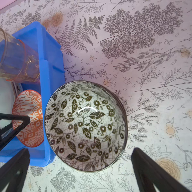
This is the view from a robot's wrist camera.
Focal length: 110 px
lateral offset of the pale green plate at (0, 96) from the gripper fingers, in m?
The side offset from the fingertips to the pale green plate at (0, 96) works out to 0.244 m left.
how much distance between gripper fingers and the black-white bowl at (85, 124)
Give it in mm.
The distance from the fingertips to the black-white bowl at (85, 124) is 100 mm.
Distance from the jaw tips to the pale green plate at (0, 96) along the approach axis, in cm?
Along the tool axis, the pale green plate at (0, 96) sits beyond the tool tip by 23.4 cm.
